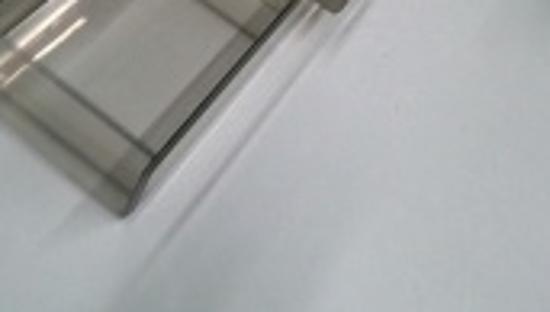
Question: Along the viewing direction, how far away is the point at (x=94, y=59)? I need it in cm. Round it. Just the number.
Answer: 21

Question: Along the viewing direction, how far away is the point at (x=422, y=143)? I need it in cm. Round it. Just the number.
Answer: 24

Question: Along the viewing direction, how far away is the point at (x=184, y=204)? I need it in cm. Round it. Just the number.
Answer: 20

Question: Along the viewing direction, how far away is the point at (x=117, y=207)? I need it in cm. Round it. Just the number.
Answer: 20

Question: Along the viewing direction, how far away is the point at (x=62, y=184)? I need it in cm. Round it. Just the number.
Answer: 19

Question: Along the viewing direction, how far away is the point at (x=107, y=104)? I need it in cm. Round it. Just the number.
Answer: 21

